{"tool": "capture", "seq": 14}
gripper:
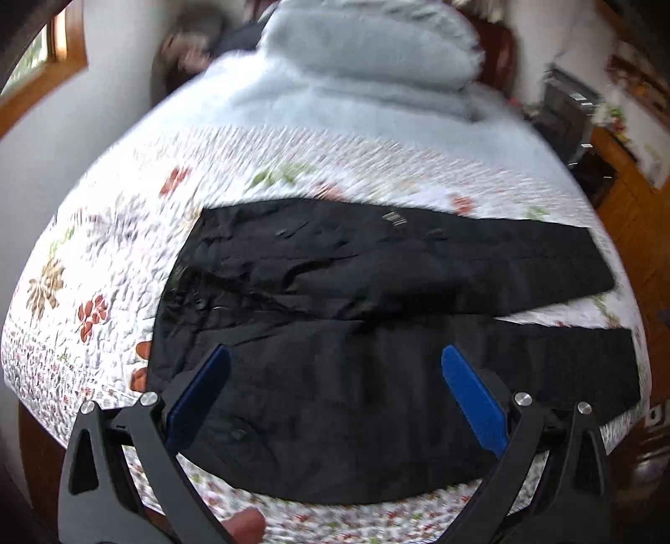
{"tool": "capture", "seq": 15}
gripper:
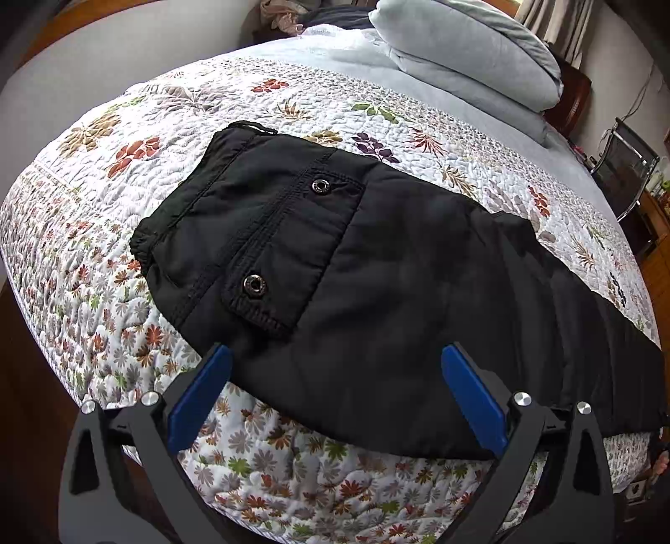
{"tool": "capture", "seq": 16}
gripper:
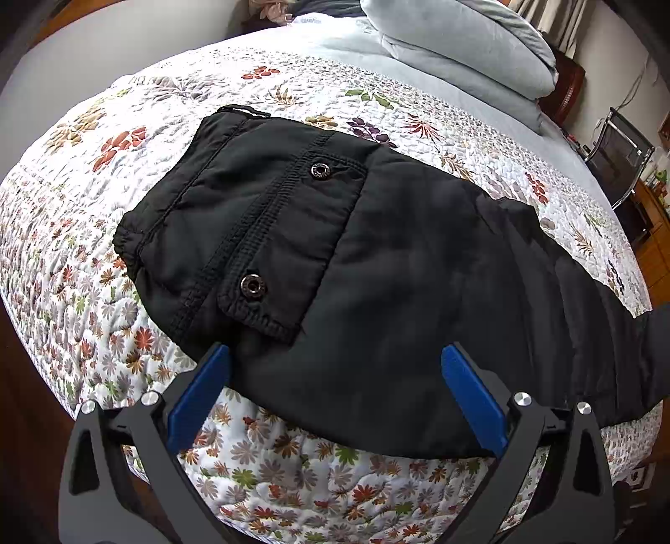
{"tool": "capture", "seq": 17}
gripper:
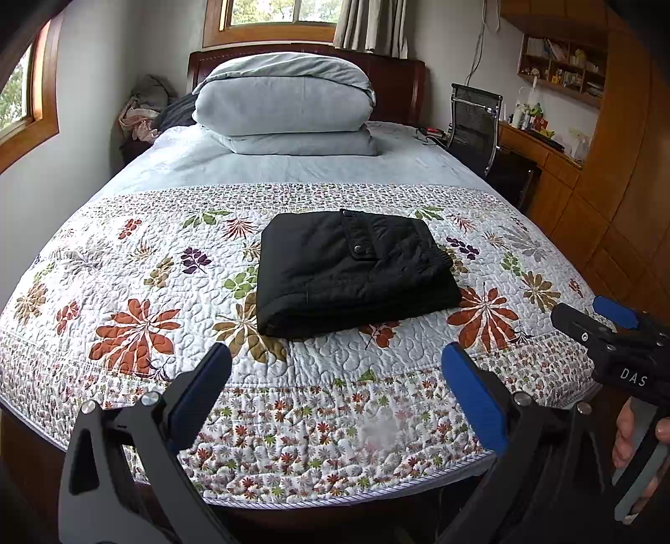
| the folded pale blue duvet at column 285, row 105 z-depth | 31.4 inches. |
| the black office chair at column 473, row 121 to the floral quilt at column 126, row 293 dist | 70.5 inches. |
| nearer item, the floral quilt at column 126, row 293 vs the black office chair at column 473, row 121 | The floral quilt. |
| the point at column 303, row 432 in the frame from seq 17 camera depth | 10.4 inches. |
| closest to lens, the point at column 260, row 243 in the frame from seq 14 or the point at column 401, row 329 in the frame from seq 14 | The point at column 401, row 329 in the frame from seq 14. |
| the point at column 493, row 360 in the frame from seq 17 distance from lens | 13.8 inches. |
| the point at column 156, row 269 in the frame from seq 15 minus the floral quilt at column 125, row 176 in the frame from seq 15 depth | -2.7 inches. |
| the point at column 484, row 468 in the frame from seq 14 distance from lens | 7.5 inches. |
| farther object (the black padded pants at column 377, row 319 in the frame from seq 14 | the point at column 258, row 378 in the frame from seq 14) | The black padded pants at column 377, row 319 in the frame from seq 14. |
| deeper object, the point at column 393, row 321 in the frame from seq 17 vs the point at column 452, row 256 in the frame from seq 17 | The point at column 452, row 256 in the frame from seq 17. |
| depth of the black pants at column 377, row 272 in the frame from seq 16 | 5.3 inches. |
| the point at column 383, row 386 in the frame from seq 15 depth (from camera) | 4.9 inches. |
